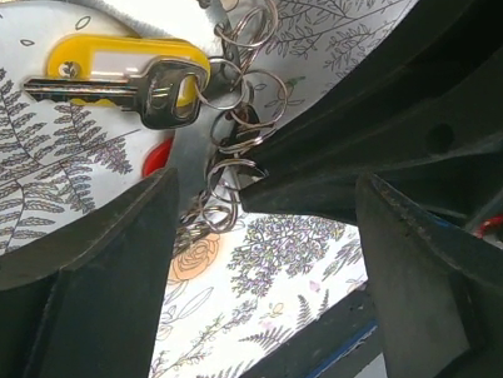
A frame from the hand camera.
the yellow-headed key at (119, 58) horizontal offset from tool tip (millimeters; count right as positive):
-44
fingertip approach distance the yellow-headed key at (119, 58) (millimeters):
28
